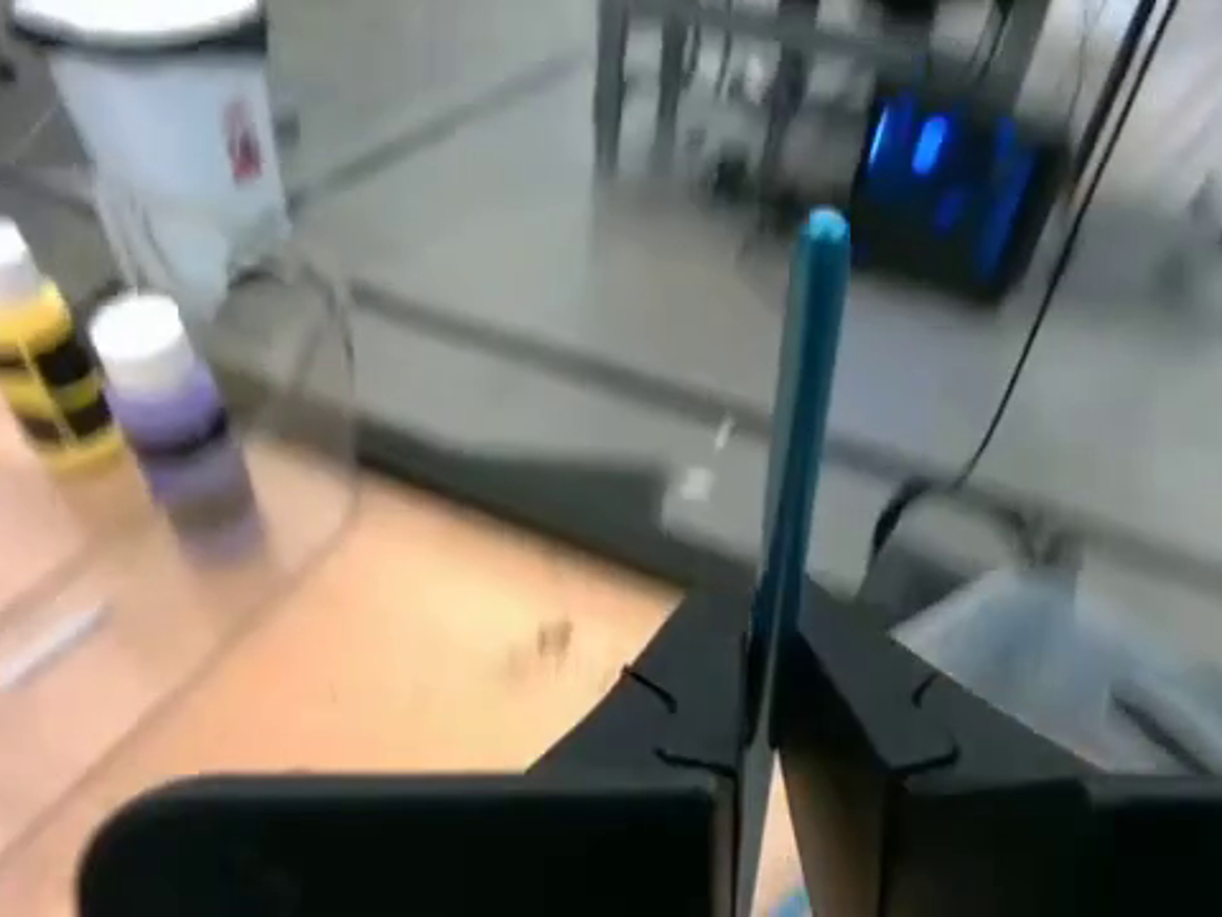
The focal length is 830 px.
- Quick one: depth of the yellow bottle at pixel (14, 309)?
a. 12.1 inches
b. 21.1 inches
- a. 12.1 inches
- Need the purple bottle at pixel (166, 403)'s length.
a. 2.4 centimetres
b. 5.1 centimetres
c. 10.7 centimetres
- c. 10.7 centimetres
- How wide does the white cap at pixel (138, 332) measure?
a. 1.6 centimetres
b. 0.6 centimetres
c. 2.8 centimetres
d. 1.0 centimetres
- c. 2.8 centimetres
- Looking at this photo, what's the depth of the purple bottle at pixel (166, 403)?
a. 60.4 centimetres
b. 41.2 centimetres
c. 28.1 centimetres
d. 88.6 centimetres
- c. 28.1 centimetres
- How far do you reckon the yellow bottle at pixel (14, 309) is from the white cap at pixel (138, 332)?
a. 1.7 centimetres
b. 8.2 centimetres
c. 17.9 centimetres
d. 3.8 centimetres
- b. 8.2 centimetres
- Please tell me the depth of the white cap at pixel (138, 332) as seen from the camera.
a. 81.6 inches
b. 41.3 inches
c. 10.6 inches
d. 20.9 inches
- c. 10.6 inches
